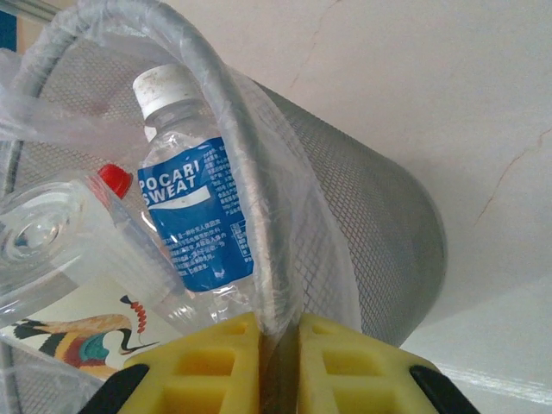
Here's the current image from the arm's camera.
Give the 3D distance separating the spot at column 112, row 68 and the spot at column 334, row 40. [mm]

Looks like 270 mm.

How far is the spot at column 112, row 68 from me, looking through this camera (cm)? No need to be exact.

Around 20 cm.

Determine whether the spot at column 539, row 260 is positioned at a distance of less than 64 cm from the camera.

yes

